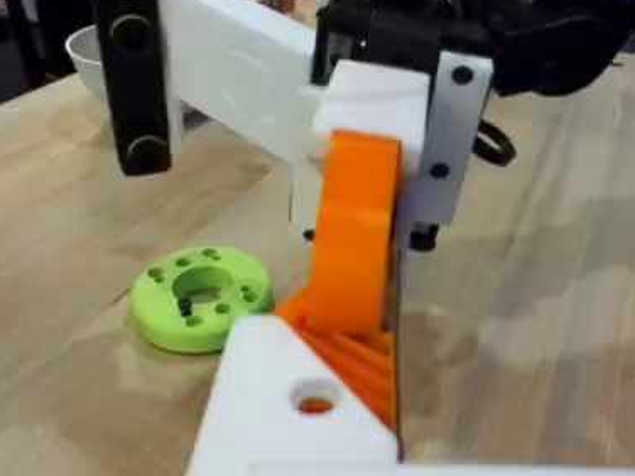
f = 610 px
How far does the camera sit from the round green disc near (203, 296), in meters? From the lens, the round green disc near (203, 296) is about 0.414 meters away.
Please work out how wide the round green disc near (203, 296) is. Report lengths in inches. The round green disc near (203, 296) measures 3.4 inches across.
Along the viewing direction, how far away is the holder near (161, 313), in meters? The holder near (161, 313) has a depth from the camera of 0.376 meters.
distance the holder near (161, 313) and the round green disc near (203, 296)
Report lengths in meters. The holder near (161, 313) and the round green disc near (203, 296) sit about 0.041 meters from each other.
